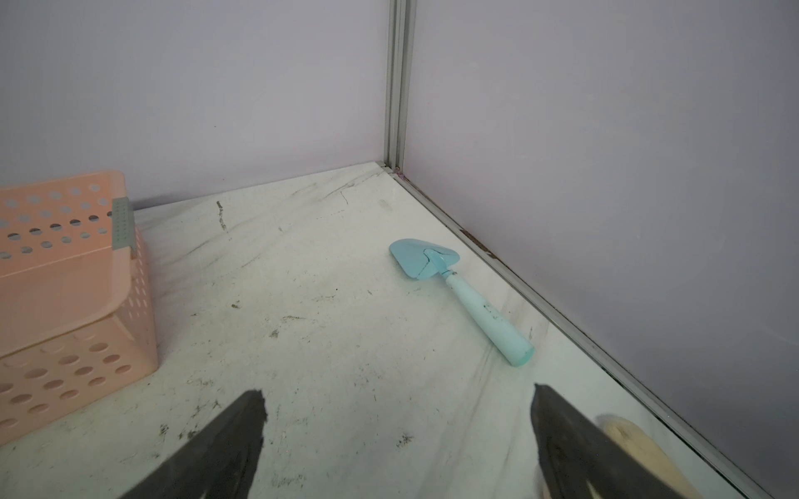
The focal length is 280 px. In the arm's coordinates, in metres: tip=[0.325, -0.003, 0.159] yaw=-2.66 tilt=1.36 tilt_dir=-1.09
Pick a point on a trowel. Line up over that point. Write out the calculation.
Trowel: at (475, 304)
Going straight down, the gripper lands: below the image
Error right in the image ≈ 0.087 m
Error up in the image ≈ 0.139 m
Image right, in the arm's axes = (cos(yaw), sin(yaw)) = (cos(-2.66), sin(-2.66)) = (-0.886, -0.463)
Image up, in the arm's axes = (-sin(yaw), cos(yaw)) = (0.463, -0.886)
Move = error right * image right + error up * image up = 0.087 * (-0.886, -0.463) + 0.139 * (0.463, -0.886) = (-0.013, -0.163) m
New position = tip + move = (0.325, -0.003) + (-0.013, -0.163) = (0.312, -0.166) m
Distance to move = sqrt((-0.013)^2 + (-0.163)^2) = 0.164 m
Lined up before the move (within 0.02 m)? 0.164 >= 0.02, so no
